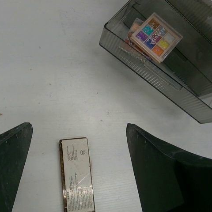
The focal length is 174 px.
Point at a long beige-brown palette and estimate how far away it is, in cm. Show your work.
Pixel: (77, 174)
Edges: (61, 177), (91, 174)
Size in the image = √((91 − 61)² + (177 − 174)²) = 30 px
Real size ≈ 5.2 cm
Distance from the camera = focal length × real size / size in the image = 174 × 5.2 / 30 = 30.2 cm
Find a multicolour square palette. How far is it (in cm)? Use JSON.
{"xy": [155, 36], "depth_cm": 31.0}
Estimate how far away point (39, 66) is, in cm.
34.4
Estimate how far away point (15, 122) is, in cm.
31.2
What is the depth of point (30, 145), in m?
0.307
